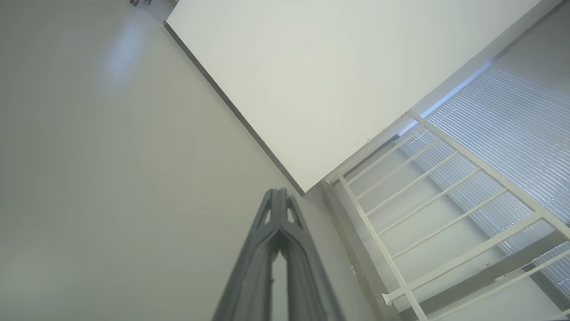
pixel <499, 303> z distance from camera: 34.5 inches
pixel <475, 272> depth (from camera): 38.3 inches
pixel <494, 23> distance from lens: 37.2 inches
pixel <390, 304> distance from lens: 43.1 inches
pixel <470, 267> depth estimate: 39.1 inches
